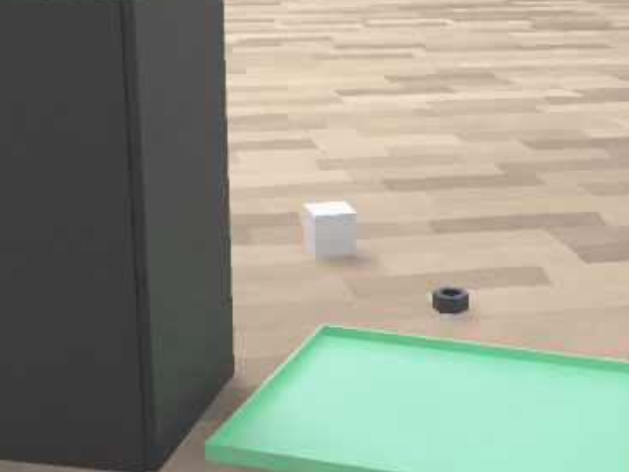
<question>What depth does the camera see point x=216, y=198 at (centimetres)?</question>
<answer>84.5 centimetres</answer>
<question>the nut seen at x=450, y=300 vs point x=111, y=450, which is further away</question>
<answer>The nut seen at x=450, y=300</answer>
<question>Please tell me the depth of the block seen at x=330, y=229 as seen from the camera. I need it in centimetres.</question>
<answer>115.6 centimetres</answer>
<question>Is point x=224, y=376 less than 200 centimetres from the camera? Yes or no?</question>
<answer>Yes</answer>
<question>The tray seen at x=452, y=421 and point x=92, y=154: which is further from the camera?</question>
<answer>The tray seen at x=452, y=421</answer>
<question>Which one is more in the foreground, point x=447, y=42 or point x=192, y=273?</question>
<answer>Point x=192, y=273</answer>
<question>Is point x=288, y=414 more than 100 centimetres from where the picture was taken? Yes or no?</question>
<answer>No</answer>
